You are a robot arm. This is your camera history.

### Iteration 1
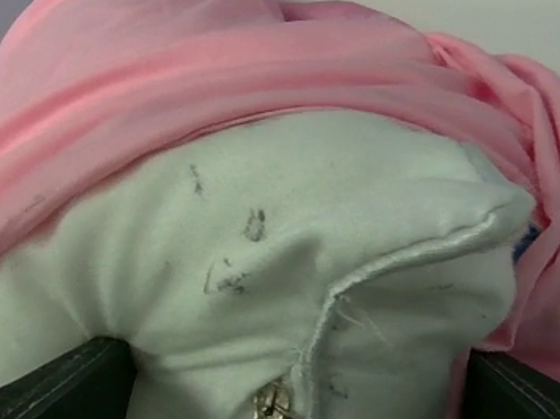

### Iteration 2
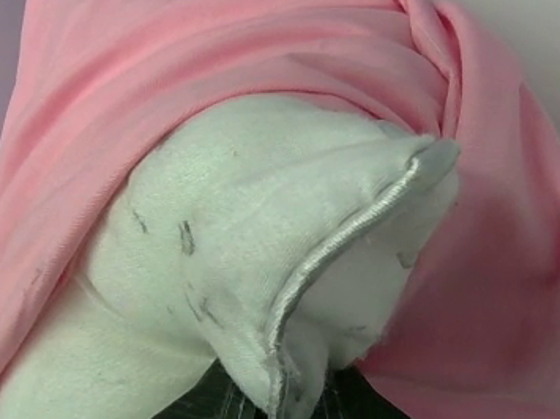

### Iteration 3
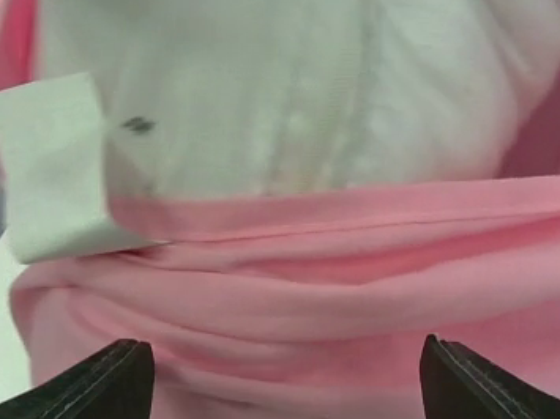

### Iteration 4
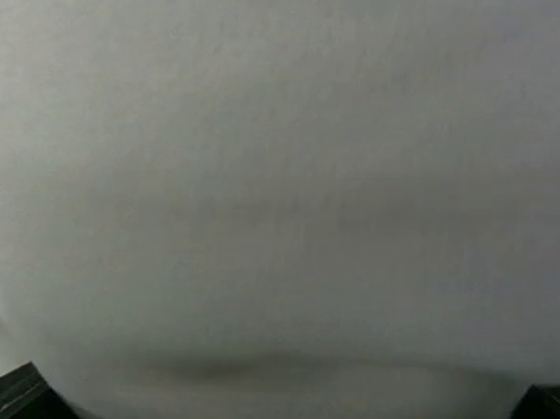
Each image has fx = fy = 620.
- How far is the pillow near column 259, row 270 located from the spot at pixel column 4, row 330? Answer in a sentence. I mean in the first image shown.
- The segment joining the pillow near column 259, row 270 and the spot at pixel column 4, row 330 has a length of 0.057 m.
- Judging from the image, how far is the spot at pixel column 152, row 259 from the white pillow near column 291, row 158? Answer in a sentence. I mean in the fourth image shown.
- The white pillow near column 291, row 158 lies at a distance from the spot at pixel column 152, row 259 of about 0.028 m.
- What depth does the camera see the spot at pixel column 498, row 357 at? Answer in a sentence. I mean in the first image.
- The spot at pixel column 498, row 357 appears at a camera distance of 0.120 m.
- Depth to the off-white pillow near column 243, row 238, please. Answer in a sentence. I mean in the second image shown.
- From the lens, the off-white pillow near column 243, row 238 is about 0.102 m away.
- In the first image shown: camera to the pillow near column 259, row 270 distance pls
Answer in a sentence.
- The depth of the pillow near column 259, row 270 is 0.109 m.
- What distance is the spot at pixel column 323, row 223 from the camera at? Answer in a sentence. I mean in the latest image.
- From where the picture was taken, the spot at pixel column 323, row 223 is about 0.099 m away.
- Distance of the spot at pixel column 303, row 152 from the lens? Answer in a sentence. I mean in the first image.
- Measured from the camera, the spot at pixel column 303, row 152 is 0.116 m away.
